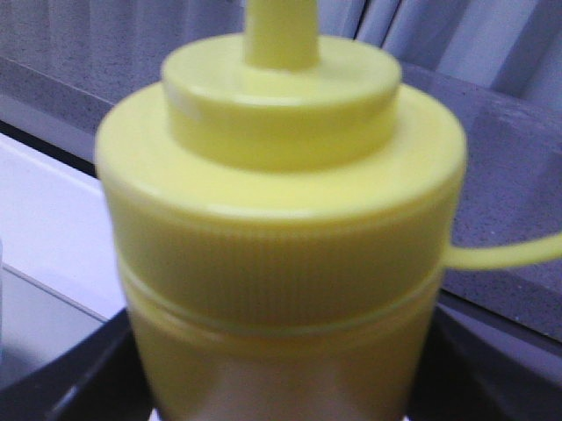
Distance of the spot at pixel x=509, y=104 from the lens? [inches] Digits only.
29.9
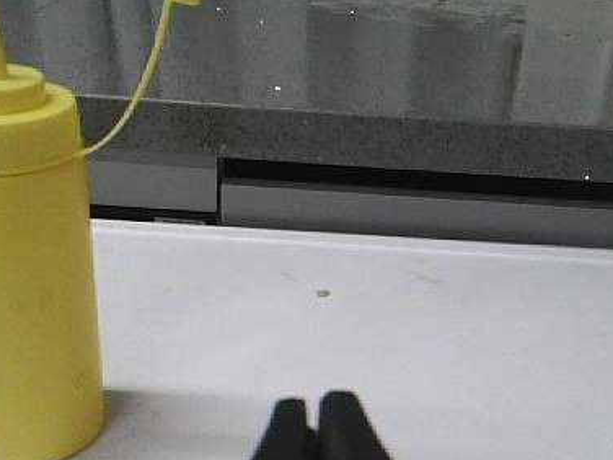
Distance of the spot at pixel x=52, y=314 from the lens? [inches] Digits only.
13.1
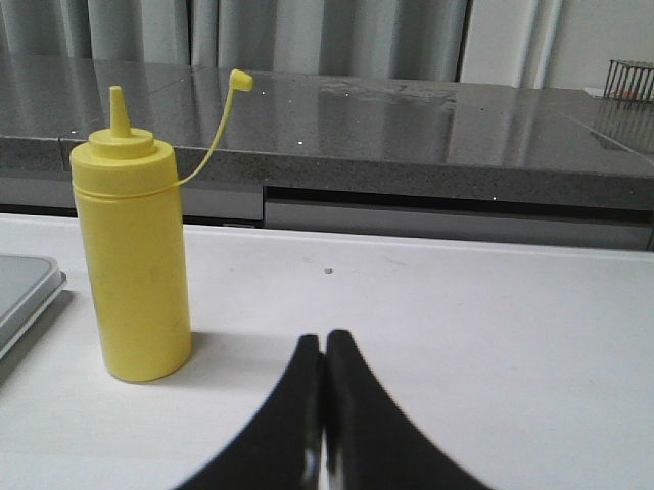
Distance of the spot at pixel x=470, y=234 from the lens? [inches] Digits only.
23.6
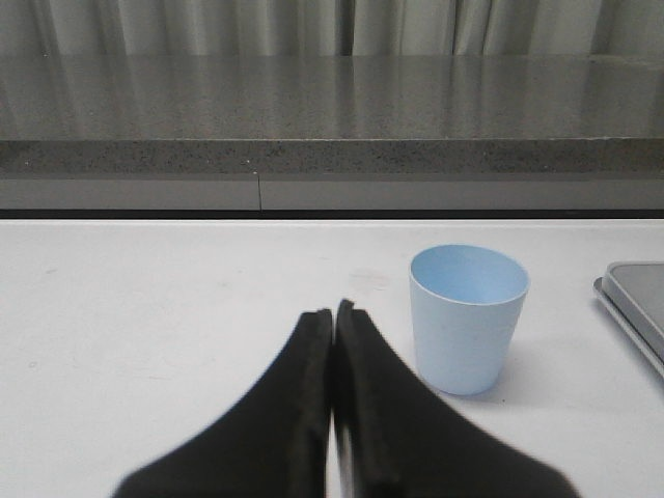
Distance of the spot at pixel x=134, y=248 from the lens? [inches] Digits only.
20.8
